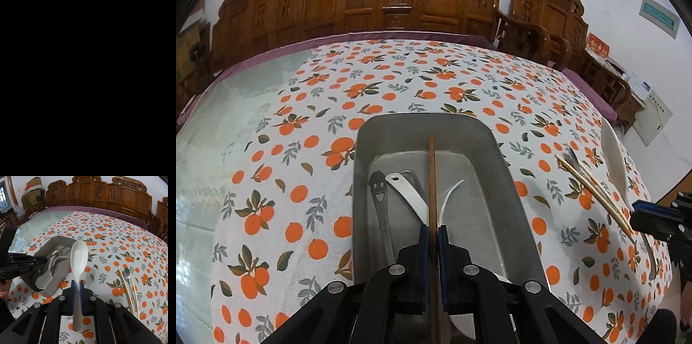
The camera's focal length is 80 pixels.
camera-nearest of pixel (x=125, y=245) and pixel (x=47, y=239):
pixel (x=125, y=245)
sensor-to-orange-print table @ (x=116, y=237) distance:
35.9 centimeters
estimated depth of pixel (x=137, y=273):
23.7 centimeters
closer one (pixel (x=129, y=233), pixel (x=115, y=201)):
pixel (x=129, y=233)
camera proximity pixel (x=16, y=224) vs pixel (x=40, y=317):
pixel (x=40, y=317)
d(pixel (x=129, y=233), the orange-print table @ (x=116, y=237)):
12.7 centimeters
